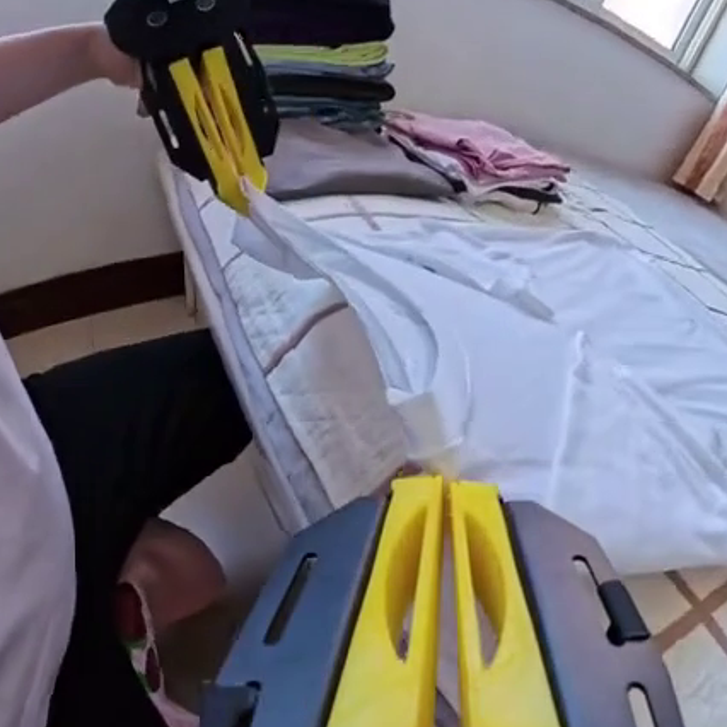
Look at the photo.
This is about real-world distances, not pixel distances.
straight-line distance pixel x=695, y=314 to pixel x=424, y=205: 0.443 m.
pixel x=476, y=205 depth value: 0.744 m.
pixel x=695, y=314 z-depth: 0.657 m.
3D dist pixel x=290, y=372 to pixel x=710, y=161: 2.097 m.
pixel x=424, y=205 depth from viewpoint: 0.675 m.
